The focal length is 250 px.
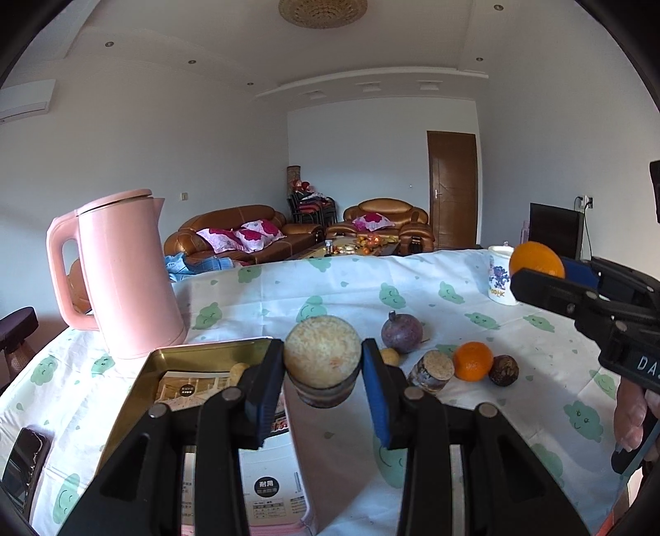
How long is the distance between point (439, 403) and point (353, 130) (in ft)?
15.735

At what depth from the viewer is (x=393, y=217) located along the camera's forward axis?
12.121 ft

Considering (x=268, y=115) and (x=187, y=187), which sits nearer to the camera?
(x=187, y=187)

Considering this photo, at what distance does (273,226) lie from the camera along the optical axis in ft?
10.649

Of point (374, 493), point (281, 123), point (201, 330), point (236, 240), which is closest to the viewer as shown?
point (374, 493)

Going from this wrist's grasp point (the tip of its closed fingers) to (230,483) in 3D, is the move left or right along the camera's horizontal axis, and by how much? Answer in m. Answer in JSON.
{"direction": "left", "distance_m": 0.022}

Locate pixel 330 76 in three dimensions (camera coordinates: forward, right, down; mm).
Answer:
(2887, 115, -3122)

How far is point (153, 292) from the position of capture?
28.3 cm

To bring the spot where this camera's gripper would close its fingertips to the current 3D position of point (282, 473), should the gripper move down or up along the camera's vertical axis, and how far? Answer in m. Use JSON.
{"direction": "down", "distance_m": 0.110}

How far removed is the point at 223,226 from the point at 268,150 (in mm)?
2014

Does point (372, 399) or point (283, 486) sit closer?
point (372, 399)

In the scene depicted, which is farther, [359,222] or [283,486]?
[359,222]

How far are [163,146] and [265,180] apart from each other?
2.018 metres

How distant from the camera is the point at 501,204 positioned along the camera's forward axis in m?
2.806

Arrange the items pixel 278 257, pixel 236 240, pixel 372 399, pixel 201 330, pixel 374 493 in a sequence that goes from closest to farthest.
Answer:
pixel 372 399 < pixel 374 493 < pixel 201 330 < pixel 236 240 < pixel 278 257

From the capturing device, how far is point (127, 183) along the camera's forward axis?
1793 mm

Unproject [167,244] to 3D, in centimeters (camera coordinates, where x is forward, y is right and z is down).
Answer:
(228.2, -163.9, -39.5)

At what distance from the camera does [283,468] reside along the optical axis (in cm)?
15.3

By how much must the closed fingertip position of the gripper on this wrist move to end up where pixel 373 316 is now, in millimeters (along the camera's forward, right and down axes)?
(254, 78, 18)

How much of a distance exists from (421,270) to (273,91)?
4265mm

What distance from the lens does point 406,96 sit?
3407 mm

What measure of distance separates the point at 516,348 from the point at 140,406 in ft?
1.476

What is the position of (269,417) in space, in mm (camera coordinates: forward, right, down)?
(79, -19, 48)

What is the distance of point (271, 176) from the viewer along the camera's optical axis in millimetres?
4053

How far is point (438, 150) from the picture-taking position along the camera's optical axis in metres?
3.593

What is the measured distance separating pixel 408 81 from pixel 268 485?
4460 mm

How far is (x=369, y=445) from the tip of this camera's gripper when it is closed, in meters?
0.115
